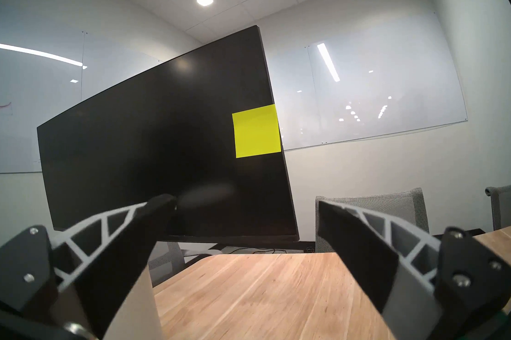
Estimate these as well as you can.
<question>Picture the camera frozen in place: which way must the black monitor move to reach the horizontal centre of the image?</question>
<answer>Right.</answer>
<question>With the black monitor as reference, answer right or left: where is the yellow-green sticky note in the image?</question>
<answer>Right.</answer>
<question>Check this for me: is the yellow-green sticky note wider than 0.11 meters? Answer yes or no.</question>
<answer>No.</answer>
